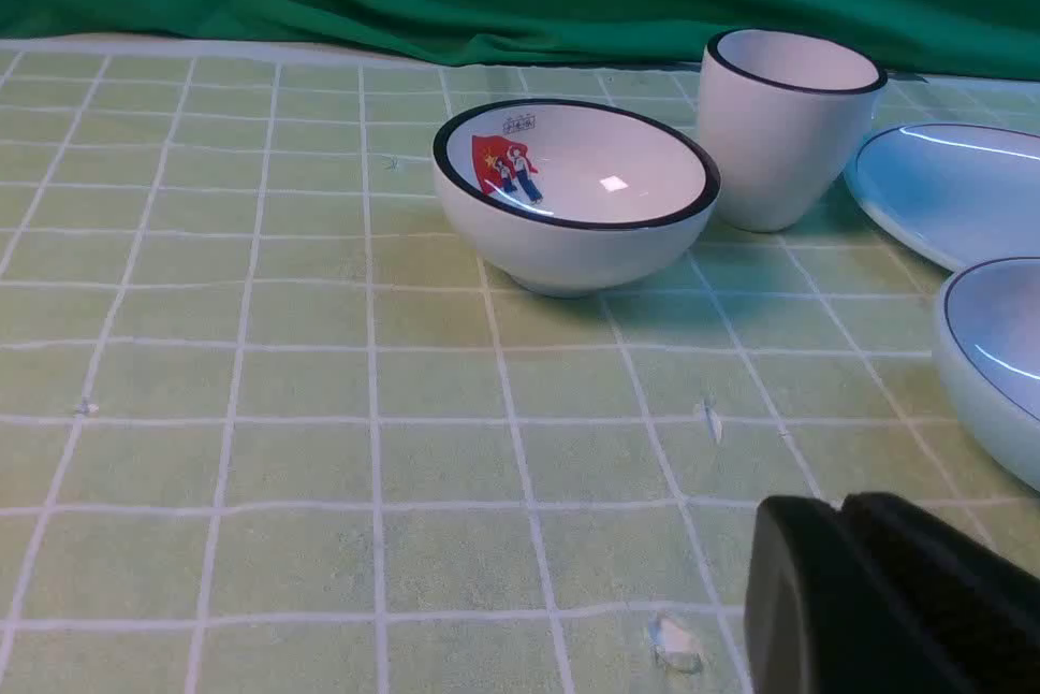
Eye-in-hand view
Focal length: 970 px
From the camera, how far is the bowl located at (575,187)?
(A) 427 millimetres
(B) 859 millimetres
A
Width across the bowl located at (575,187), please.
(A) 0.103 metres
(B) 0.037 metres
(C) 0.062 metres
A
